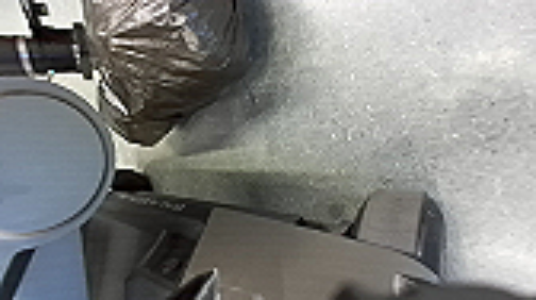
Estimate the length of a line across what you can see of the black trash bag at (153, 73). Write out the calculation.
Real size ≈ 19.1 cm
Edges: (100, 73), (244, 73)
Size in pixels = 244 - 100 = 144 px
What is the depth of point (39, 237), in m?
0.235
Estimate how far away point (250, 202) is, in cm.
50.2
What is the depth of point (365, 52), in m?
0.352
